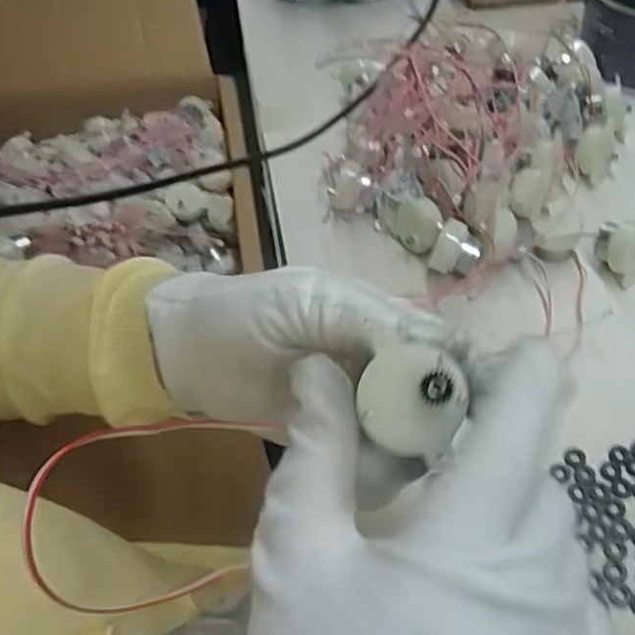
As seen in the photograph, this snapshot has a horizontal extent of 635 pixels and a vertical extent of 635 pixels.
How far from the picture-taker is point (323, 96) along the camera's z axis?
1.719ft

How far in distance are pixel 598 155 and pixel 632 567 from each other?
0.927 ft

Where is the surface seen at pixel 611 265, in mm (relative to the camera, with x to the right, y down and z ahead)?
(178, -31, 351)

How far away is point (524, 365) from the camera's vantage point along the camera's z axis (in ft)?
0.561

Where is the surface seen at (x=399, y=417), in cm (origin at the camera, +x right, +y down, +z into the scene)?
(2.5, 2.9, 18.0)

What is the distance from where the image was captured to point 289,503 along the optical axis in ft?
0.569

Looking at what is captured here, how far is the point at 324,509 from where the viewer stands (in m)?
0.171

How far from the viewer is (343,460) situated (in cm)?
17.7

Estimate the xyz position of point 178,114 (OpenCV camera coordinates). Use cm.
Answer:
(-13.4, -21.4, 74.3)

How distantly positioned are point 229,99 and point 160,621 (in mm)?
588

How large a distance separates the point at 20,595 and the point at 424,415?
15.6 cm

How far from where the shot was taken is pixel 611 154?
410 mm

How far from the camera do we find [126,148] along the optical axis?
0.697 m

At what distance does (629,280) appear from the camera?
1.142ft

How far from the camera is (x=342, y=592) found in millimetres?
150
